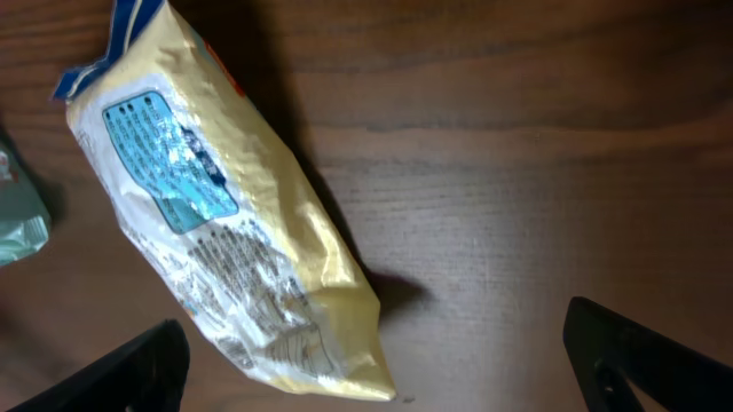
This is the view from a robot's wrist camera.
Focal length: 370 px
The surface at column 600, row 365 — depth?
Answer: 3.2 inches
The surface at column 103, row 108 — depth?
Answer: 5.6 inches
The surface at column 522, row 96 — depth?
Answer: 5.7 inches
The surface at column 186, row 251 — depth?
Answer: 6.6 inches
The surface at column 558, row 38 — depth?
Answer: 5.3 inches
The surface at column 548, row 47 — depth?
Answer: 5.4 inches
